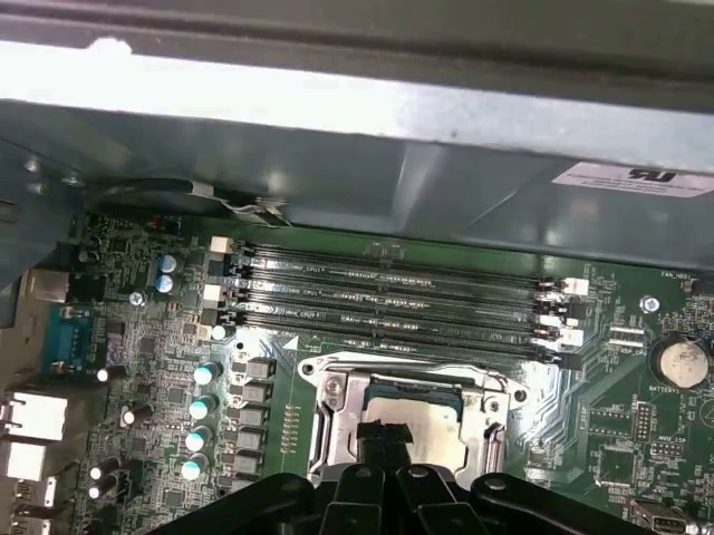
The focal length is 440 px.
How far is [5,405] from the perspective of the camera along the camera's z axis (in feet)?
0.567

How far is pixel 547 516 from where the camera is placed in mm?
96

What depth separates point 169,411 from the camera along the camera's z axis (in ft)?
0.657

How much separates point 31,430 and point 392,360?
0.148 meters

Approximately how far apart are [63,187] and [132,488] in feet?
0.444

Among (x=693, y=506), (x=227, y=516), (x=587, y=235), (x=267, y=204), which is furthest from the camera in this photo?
(x=693, y=506)

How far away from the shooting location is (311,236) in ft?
0.658

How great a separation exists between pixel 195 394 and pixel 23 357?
0.070 metres

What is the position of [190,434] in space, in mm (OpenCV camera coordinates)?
(-73, 71, 192)

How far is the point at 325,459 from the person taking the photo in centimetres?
19.2

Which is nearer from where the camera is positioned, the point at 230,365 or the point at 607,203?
the point at 607,203

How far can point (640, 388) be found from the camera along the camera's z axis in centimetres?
19.3

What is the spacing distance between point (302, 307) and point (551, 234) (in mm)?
107

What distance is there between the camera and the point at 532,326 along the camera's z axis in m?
0.193

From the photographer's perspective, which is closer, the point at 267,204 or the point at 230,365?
the point at 267,204

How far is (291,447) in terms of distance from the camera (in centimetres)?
19.7

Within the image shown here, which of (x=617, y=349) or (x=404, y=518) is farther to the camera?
(x=617, y=349)

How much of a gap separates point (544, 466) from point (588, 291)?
80 mm

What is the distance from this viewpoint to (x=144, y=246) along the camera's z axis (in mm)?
205

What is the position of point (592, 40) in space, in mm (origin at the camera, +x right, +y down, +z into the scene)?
(28, -28, 52)

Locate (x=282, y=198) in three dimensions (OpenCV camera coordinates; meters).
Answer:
(-0.027, -0.027, 0.159)

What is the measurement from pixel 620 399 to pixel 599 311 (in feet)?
0.131

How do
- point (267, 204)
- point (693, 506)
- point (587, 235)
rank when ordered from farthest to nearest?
point (693, 506) → point (267, 204) → point (587, 235)
